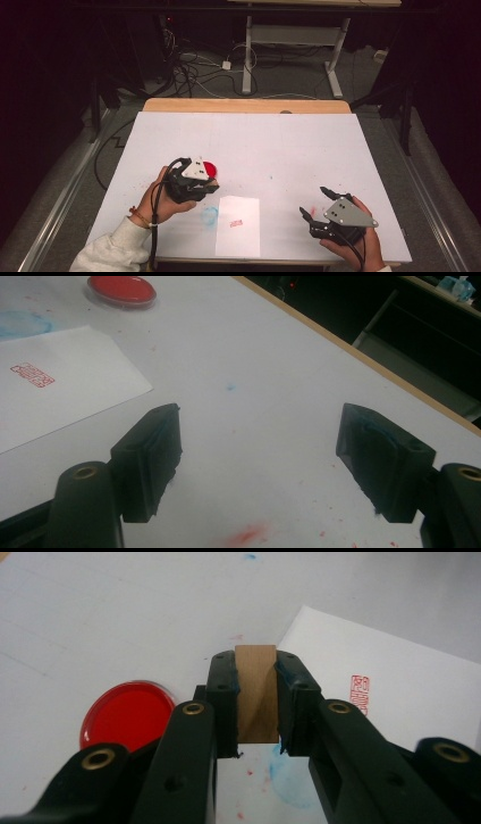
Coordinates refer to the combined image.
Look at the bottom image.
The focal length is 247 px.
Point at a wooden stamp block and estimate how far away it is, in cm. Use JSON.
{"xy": [256, 692], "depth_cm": 10.0}
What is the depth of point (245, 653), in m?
0.099
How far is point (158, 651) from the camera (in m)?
0.221
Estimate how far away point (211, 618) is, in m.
0.228
